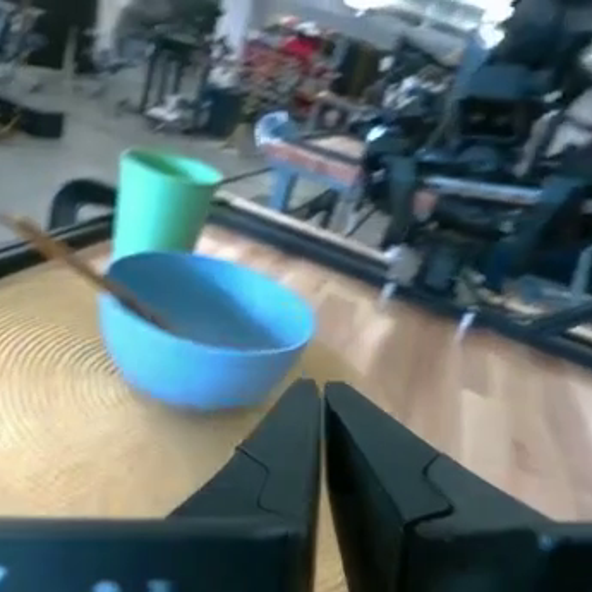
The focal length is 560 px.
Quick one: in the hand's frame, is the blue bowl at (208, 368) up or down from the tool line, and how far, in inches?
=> 3.6 inches down
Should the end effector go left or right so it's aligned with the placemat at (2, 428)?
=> Left
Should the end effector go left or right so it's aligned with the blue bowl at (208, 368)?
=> Left
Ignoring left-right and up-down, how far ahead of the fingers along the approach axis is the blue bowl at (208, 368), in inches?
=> Approx. 8.4 inches
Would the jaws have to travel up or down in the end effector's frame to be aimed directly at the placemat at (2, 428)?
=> Down
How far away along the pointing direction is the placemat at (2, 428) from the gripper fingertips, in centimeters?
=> Approx. 18.6 centimeters
